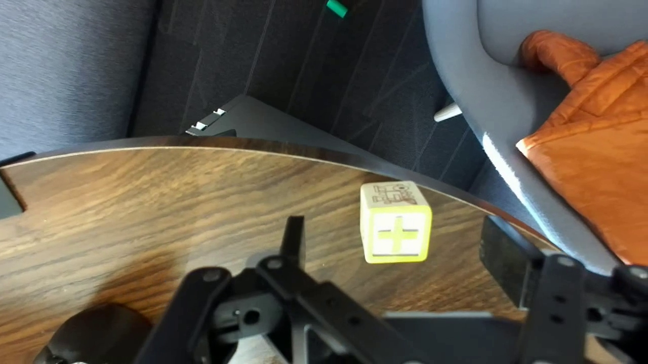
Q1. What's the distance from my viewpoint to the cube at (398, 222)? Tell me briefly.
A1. The cube at (398, 222) appears at a camera distance of 17.2 cm.

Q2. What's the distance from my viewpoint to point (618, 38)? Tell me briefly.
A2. Point (618, 38) appears at a camera distance of 80.5 cm.

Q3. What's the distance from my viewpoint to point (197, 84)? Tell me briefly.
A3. Point (197, 84) appears at a camera distance of 118.7 cm.

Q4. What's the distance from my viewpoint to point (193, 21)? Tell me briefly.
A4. Point (193, 21) appears at a camera distance of 111.7 cm.

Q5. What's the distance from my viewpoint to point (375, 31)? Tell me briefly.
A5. Point (375, 31) appears at a camera distance of 113.4 cm.

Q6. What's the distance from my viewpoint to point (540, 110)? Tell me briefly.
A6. Point (540, 110) appears at a camera distance of 76.0 cm.

